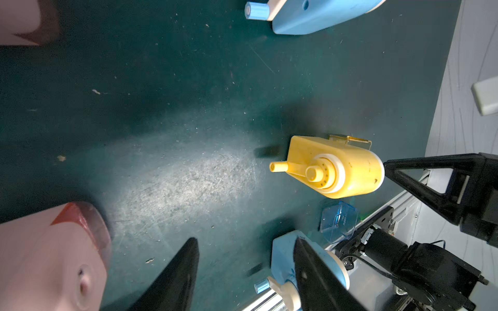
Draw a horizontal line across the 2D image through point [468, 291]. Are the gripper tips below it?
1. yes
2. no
2. no
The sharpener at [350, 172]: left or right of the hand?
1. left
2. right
2. right
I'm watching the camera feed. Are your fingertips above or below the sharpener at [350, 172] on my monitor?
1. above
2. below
2. below
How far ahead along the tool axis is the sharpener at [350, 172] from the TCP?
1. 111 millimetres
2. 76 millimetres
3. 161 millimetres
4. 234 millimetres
2. 76 millimetres
